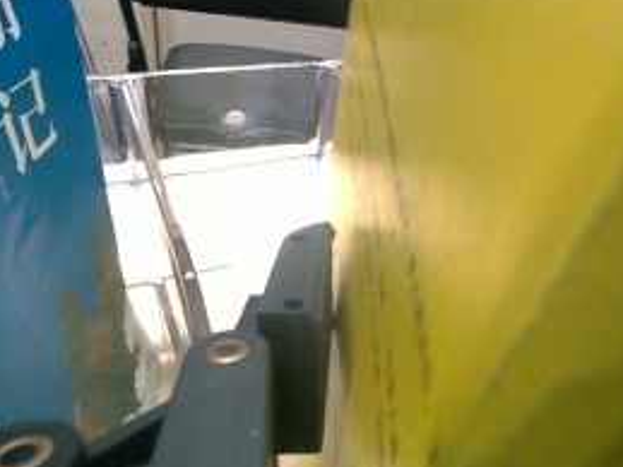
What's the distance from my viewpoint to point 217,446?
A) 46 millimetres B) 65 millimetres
B)
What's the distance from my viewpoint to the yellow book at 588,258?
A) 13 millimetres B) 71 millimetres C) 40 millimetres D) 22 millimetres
C)
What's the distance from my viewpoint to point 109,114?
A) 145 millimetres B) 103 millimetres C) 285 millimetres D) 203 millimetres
D)
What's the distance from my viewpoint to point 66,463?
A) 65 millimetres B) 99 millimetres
A)
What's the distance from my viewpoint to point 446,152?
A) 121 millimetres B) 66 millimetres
B)
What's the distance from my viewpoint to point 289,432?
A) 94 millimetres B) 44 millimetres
A)
